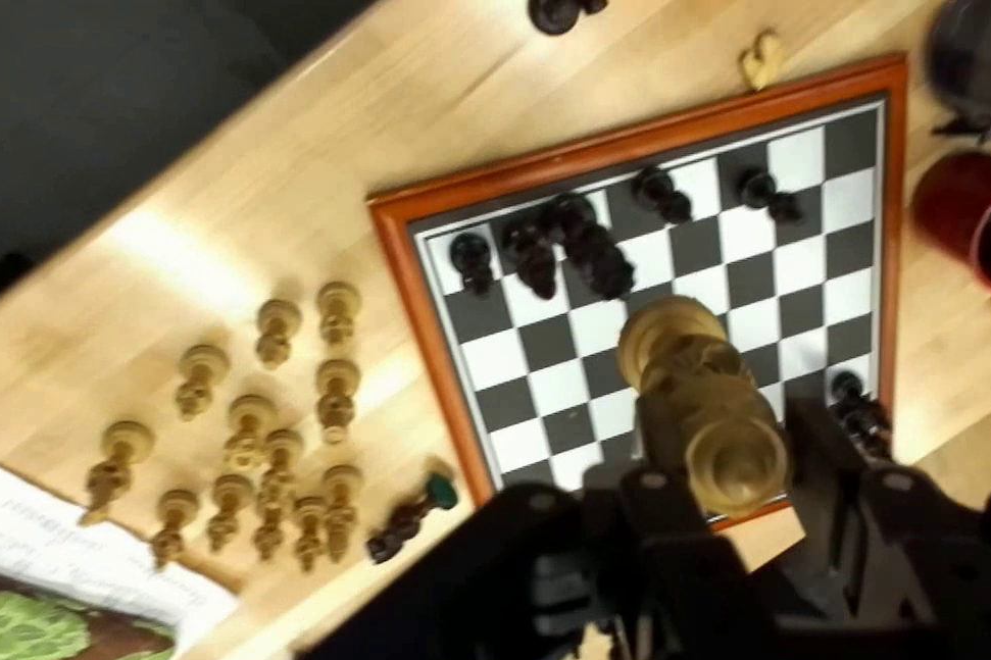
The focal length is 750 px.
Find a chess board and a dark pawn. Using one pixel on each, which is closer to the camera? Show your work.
Chess board: at (795, 282), depth ~ 56.6 cm
Dark pawn: at (468, 251), depth ~ 47.9 cm
Compare the depths: 47.9 < 56.6
Closer: dark pawn
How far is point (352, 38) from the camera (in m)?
0.435
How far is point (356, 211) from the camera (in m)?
0.480
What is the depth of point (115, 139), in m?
1.330
